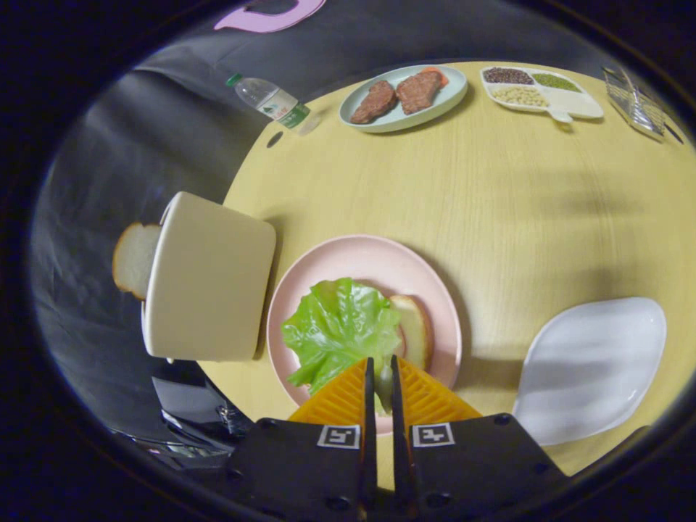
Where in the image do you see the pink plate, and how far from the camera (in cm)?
[365,254], 22.7 cm

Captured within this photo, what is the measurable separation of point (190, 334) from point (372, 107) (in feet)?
1.427

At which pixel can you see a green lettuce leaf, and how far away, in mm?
(338, 329), 186 mm

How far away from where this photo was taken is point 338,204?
11.51 inches

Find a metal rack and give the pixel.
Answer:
(631, 102)

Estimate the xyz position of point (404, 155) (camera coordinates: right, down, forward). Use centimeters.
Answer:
(6.2, -14.6, 25.4)

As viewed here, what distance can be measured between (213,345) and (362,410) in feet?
0.840

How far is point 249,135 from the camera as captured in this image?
0.671 meters

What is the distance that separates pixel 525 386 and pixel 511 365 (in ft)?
0.086

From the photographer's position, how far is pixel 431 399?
0.086 meters

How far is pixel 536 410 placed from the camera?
0.103 m

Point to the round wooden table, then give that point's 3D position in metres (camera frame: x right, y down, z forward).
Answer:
(495,210), at (0.128, -0.054, 0.177)

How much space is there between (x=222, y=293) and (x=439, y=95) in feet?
1.400

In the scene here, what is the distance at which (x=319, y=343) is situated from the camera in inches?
7.62

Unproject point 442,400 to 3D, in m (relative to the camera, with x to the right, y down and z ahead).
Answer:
(0.040, 0.072, 0.083)

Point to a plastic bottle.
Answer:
(272, 102)

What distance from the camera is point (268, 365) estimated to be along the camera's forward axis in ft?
0.985

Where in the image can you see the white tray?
[589, 366]

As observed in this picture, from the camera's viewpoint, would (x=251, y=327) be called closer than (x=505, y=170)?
No

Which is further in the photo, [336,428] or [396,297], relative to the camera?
[396,297]

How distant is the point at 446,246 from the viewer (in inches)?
7.78

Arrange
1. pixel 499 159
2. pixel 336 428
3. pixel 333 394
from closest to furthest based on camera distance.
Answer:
1. pixel 336 428
2. pixel 333 394
3. pixel 499 159

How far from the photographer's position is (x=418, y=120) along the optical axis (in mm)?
232
